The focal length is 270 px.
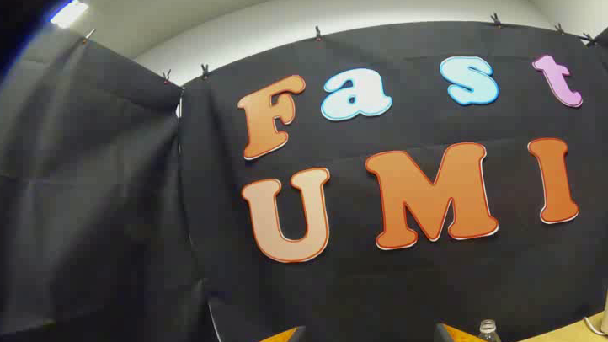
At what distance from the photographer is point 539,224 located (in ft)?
1.624

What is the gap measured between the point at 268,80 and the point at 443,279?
98.6 centimetres

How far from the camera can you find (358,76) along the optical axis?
2.728 feet

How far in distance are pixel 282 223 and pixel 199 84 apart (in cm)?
88.1

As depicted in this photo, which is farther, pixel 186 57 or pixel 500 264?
pixel 186 57

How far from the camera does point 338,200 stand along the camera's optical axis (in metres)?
0.765

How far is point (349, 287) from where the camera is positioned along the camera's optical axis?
697 millimetres

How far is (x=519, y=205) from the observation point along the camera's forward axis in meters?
0.534

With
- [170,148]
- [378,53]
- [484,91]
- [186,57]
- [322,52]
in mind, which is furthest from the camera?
[186,57]

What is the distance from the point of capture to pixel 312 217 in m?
0.801

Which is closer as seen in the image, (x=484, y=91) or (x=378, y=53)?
(x=484, y=91)

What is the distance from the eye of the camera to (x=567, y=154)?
1.632 feet

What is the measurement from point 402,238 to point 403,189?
0.152 meters

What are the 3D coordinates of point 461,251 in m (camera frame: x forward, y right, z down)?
(0.575, 0.404, 0.226)

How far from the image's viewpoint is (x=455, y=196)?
61.3cm

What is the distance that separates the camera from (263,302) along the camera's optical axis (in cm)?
87.3

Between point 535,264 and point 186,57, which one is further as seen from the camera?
point 186,57

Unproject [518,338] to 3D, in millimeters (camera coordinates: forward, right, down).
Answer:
(425, 581, 511)

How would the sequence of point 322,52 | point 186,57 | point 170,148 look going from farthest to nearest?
1. point 186,57
2. point 170,148
3. point 322,52

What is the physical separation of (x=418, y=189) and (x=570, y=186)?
0.461 m

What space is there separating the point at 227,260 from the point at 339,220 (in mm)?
502

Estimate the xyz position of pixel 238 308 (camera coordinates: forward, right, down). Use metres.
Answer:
(0.901, -0.284, 0.579)

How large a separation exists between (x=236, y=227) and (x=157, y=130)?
22.91 inches
